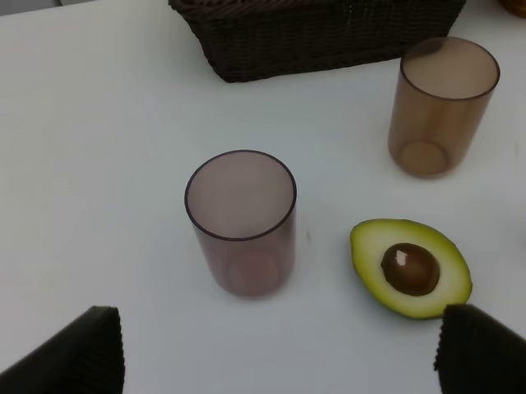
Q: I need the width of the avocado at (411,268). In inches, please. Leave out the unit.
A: 3.0
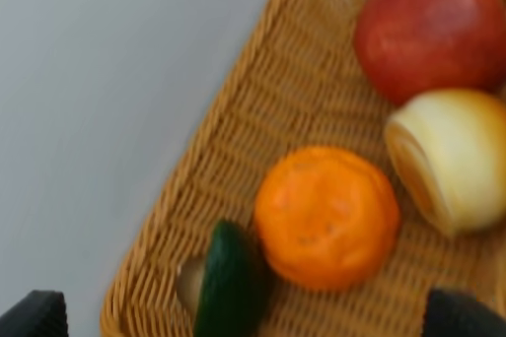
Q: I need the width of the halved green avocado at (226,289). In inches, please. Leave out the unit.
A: 1.9
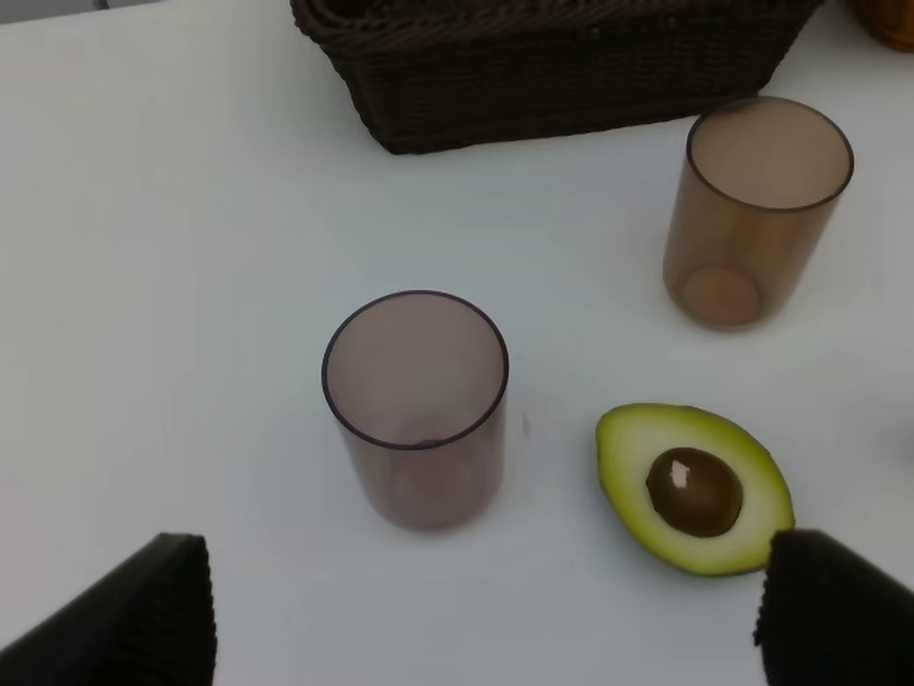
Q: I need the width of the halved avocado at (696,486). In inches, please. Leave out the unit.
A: 2.9
